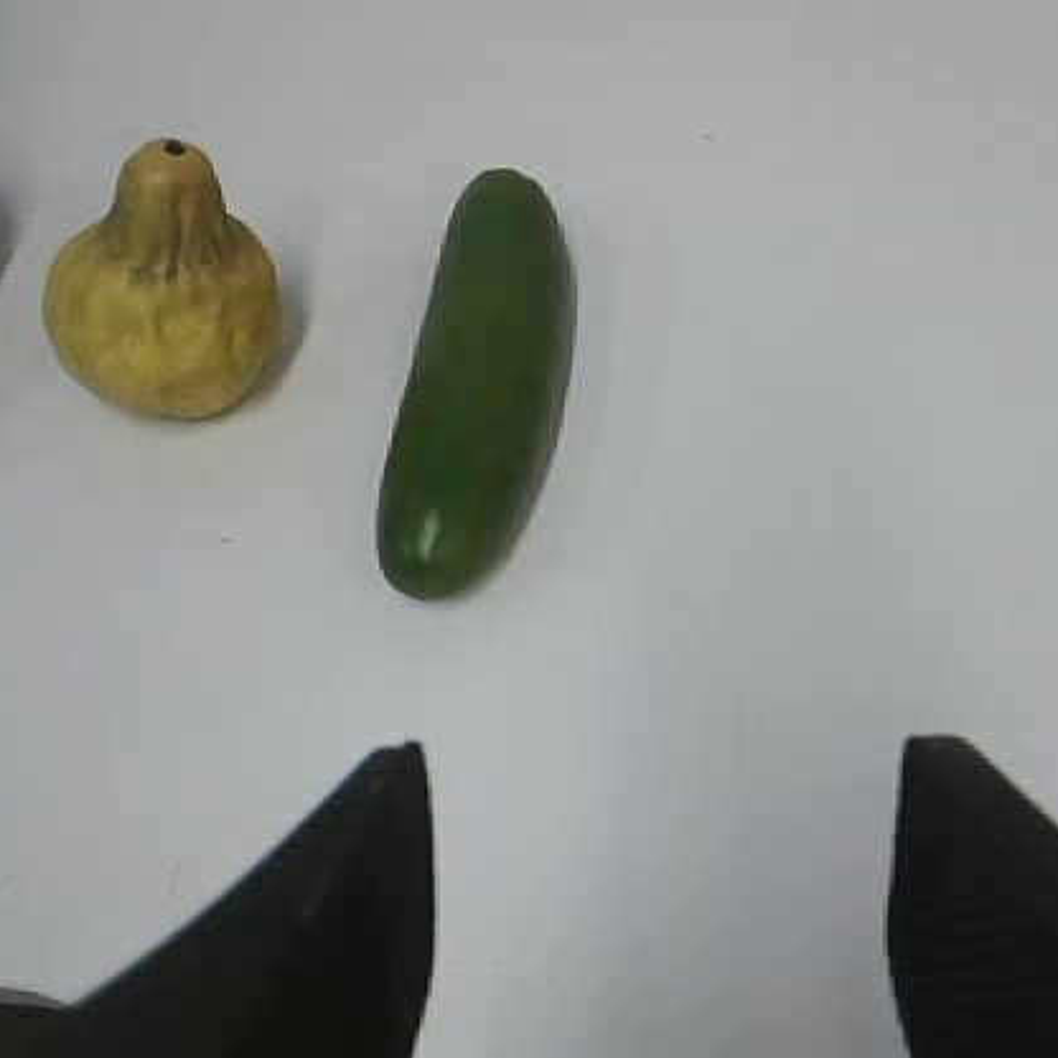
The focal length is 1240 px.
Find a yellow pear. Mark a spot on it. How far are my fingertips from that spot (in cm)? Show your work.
Where the fingertips would meet: at (662, 826), depth ≈ 12.1 cm
Yellow pear: at (164, 311), depth ≈ 39.0 cm
Ahead = object depth - fingertip depth = 39.0 - 12.1 = 26.9 cm
Right of the fingertips ≈ -15.7 cm
Down from the fingertips ≈ -10.4 cm
Distance = sqrt(ahead^2 + right^2 + down^2) = sqrt(26.9^2 + (-15.7)^2 + (-10.4)^2) = 32.8 cm
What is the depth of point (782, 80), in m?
0.55
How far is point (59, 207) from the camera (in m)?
0.49
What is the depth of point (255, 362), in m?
0.42
